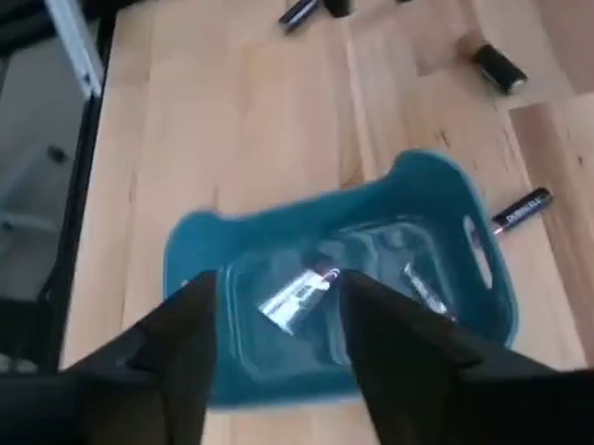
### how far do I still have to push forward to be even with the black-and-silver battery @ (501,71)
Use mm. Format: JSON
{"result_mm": 165}

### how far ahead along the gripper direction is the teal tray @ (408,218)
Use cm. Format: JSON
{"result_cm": 12.0}

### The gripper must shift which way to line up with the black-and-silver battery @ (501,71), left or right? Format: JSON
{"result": "right"}

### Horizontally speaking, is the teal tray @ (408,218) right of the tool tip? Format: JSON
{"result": true}

